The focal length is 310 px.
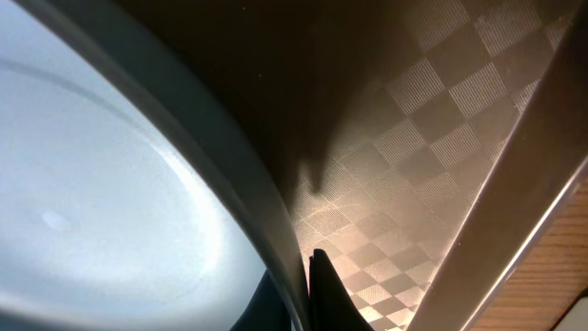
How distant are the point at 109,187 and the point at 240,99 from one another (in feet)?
0.186

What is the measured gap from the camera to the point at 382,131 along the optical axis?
93 millimetres

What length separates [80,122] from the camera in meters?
0.092

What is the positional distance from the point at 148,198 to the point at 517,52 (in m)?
0.118

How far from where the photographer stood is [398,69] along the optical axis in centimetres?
8.2

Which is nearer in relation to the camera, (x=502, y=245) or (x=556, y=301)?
(x=502, y=245)

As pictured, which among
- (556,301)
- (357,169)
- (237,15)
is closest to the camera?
(237,15)

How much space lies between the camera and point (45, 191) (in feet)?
0.355

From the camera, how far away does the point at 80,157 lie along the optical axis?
0.325 feet

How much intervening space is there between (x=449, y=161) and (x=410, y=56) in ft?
0.124

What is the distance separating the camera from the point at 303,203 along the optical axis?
110 mm

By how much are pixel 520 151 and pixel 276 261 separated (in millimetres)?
82

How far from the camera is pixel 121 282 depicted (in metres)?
0.133

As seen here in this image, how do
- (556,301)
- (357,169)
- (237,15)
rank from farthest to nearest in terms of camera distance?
1. (556,301)
2. (357,169)
3. (237,15)

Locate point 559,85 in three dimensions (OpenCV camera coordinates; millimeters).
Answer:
(71, -21, 81)

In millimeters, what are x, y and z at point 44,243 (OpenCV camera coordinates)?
(-101, 31, 123)

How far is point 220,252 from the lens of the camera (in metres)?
0.117

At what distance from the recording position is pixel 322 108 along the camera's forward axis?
90mm

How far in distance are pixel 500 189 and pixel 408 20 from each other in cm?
6.5

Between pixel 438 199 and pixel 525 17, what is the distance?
5.8 cm

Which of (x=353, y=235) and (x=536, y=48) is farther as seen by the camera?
(x=353, y=235)

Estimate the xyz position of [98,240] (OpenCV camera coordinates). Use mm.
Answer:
(-76, 29, 120)

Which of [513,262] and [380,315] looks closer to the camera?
[513,262]
